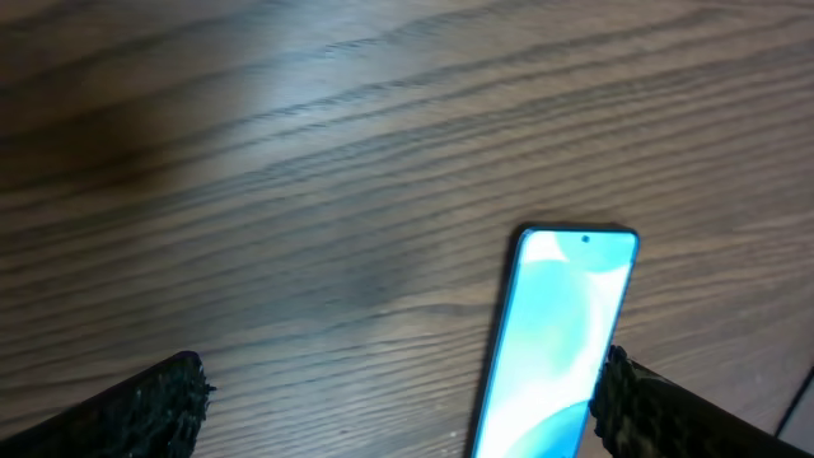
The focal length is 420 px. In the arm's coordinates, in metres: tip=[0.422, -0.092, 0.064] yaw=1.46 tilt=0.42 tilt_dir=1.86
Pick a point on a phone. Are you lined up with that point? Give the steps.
Phone: at (566, 275)
Going straight down, the gripper lands at: (333, 267)
Offset right in the picture ≈ 0.109 m
Offset up in the picture ≈ -0.016 m
Picture right, in the arm's axes = (cos(yaw), sin(yaw)) = (cos(1.46), sin(1.46)) = (0.111, 0.994)
Picture up, in the arm's axes = (-sin(yaw), cos(yaw)) = (-0.994, 0.111)
Move = offset right * picture right + offset up * picture up = 0.109 * (0.111, 0.994) + (-0.016) * (-0.994, 0.111) = (0.028, 0.107) m
Goal = tip + move = (0.422, -0.092) + (0.028, 0.107) = (0.450, 0.015) m
Length of the move = sqrt(0.028^2 + 0.107^2) = 0.111 m
Lined up (within 0.02 m)? 0.111 >= 0.02, so no
